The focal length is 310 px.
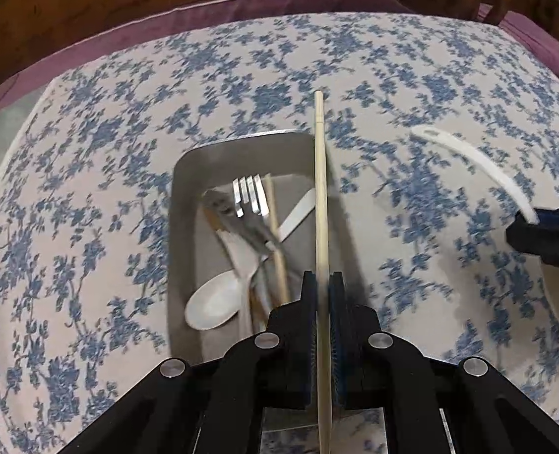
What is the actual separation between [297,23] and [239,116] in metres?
0.28

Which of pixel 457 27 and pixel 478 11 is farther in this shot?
pixel 478 11

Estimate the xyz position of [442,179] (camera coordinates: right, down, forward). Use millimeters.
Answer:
(159, -46, 267)

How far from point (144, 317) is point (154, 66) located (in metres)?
0.40

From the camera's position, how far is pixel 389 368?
0.223ft

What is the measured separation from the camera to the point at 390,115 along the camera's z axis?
0.32m

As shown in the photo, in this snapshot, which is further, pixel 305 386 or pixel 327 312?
pixel 327 312

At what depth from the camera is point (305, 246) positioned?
0.24 m

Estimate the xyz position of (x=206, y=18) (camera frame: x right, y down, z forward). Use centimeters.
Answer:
(-25.4, -63.6, 77.1)

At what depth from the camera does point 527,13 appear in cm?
83.3

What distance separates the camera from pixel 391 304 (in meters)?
0.21

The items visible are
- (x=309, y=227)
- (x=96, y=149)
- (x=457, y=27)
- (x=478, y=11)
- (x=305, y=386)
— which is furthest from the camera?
(x=478, y=11)

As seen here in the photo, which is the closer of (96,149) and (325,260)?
(325,260)

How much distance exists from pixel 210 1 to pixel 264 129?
927 millimetres

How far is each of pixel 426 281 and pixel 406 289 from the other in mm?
19

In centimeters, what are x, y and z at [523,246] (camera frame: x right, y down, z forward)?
(12.0, 1.2, 11.6)

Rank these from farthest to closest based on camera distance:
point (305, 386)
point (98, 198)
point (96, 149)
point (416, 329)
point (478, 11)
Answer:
1. point (478, 11)
2. point (96, 149)
3. point (98, 198)
4. point (416, 329)
5. point (305, 386)

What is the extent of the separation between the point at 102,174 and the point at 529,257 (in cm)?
45.8

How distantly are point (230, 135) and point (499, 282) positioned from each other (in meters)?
0.30

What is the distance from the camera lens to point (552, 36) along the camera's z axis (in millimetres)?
741

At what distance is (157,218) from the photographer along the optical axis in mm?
272

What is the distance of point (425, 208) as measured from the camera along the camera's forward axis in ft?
0.83

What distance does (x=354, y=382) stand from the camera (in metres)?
0.07
